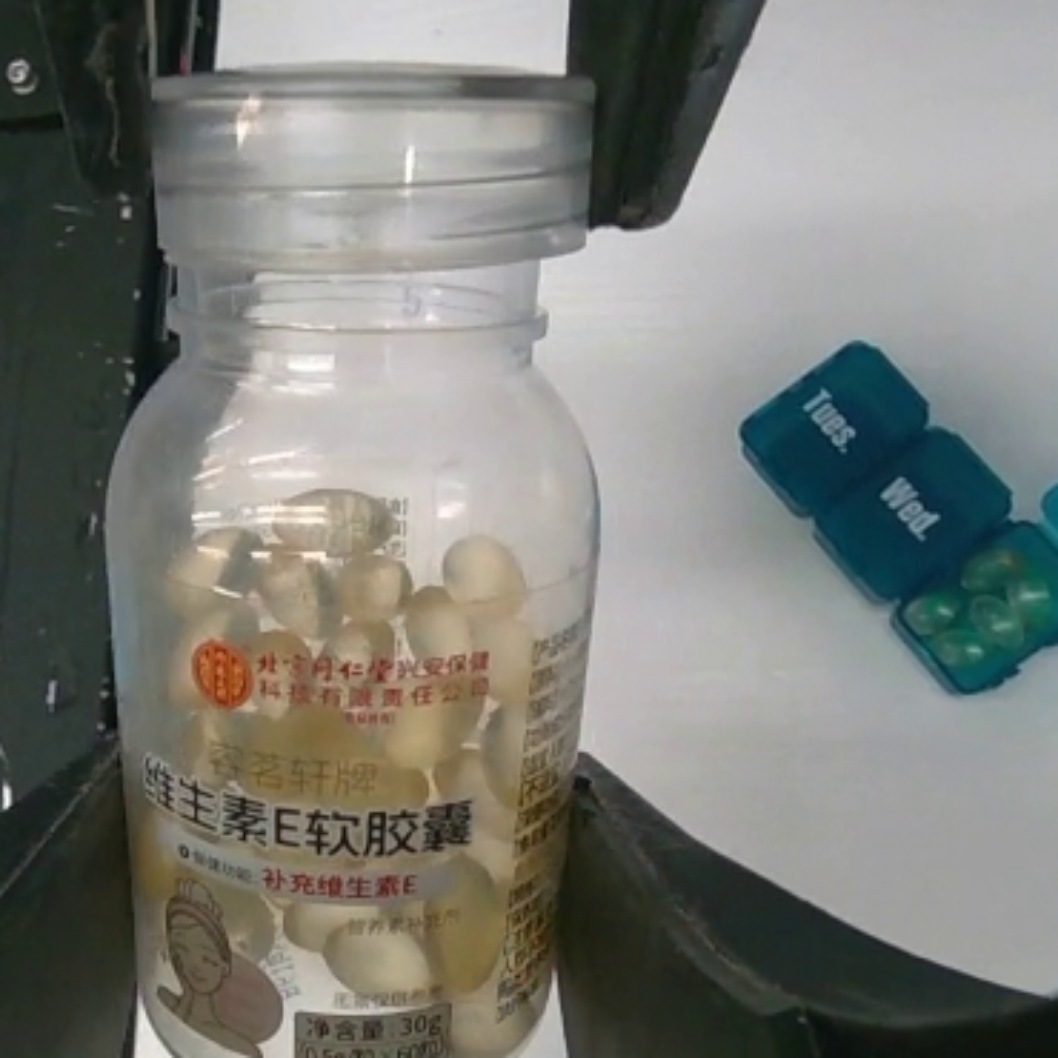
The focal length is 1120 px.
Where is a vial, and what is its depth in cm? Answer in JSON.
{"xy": [353, 516], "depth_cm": 9.4}
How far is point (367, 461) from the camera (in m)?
0.094
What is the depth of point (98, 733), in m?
0.343
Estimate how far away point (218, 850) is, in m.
0.106
